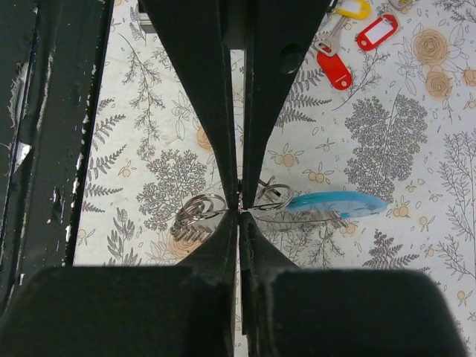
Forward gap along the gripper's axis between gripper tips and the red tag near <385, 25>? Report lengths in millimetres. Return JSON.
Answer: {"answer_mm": 239}
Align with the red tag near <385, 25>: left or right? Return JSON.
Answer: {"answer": "right"}
